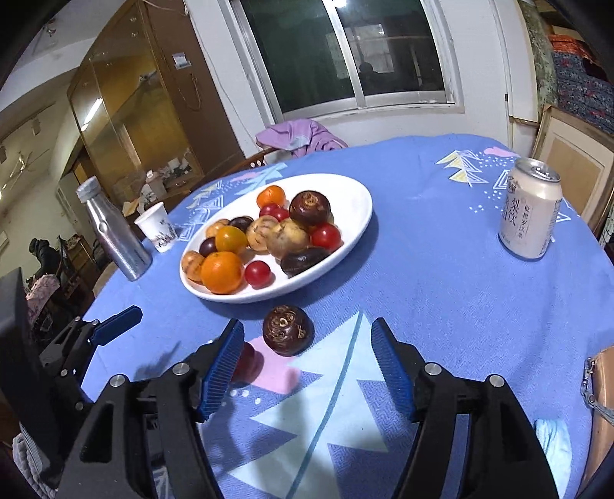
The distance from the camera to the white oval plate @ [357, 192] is 0.289 metres.
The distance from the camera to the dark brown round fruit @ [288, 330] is 0.178 metres.
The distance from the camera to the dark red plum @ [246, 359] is 0.177 metres.
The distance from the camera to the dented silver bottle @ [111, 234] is 0.318 metres.
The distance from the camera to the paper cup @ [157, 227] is 0.387 metres.
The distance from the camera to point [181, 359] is 0.208 metres.
